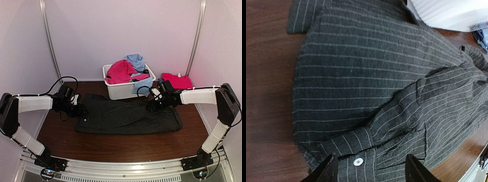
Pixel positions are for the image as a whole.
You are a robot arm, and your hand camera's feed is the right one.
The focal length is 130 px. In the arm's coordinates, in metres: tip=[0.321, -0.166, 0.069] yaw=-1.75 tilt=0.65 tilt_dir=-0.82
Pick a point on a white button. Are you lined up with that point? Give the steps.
White button: pixel (357, 162)
Going straight down, the gripper lands at: (353, 144)
Offset right in the picture ≈ 0.004 m
Offset up in the picture ≈ -0.023 m
Picture right, in the arm's axes = (cos(yaw), sin(yaw)) = (cos(-1.75), sin(-1.75)) = (-0.178, -0.984)
Picture up, in the arm's axes = (-sin(yaw), cos(yaw)) = (0.984, -0.178)
Move = offset right × picture right + offset up × picture up = 0.004 × (-0.178, -0.984) + (-0.023) × (0.984, -0.178) = (-0.023, 0.000) m
Target = tip + move = (0.321, -0.166) + (-0.023, 0.000) = (0.298, -0.166) m
Length of the move = √((-0.023)² + 0.000²) = 0.023 m
Lined up (within 0.02 m)? 0.023 ≥ 0.02, so no
